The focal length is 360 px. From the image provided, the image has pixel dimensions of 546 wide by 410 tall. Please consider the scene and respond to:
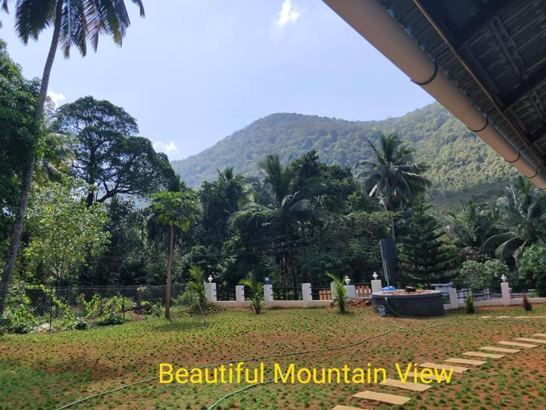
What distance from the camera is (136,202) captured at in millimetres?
28219

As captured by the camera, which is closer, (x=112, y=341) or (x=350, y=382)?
(x=350, y=382)

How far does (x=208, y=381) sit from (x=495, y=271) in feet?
52.2

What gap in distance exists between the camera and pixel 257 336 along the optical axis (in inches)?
328

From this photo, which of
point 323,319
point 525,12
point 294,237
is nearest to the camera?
point 525,12

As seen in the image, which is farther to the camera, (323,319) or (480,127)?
(323,319)

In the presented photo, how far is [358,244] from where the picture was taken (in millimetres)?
19578

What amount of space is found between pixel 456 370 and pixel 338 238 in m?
15.9

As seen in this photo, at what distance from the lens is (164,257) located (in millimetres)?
22984

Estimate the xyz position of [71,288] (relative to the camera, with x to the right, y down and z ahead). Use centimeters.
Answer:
(-650, 269, 1167)

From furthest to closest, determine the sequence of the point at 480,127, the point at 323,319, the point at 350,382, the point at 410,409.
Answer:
the point at 323,319 → the point at 350,382 → the point at 410,409 → the point at 480,127

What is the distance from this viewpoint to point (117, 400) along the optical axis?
4.38 m

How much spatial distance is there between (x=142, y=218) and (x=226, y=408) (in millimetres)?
24649

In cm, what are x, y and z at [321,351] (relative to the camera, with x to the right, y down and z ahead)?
(89, 266, 659)

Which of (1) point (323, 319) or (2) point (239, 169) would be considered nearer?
(1) point (323, 319)

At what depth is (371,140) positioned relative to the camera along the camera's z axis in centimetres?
6725

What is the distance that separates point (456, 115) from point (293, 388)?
3.74 m

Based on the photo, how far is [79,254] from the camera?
45.0ft

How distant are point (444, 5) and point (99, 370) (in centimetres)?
651

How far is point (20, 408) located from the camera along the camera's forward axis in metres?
4.22

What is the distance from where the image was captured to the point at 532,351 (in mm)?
5738

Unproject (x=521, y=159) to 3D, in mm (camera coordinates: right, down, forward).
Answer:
(2429, -448, 3531)

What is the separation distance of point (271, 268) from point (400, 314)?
1112 centimetres
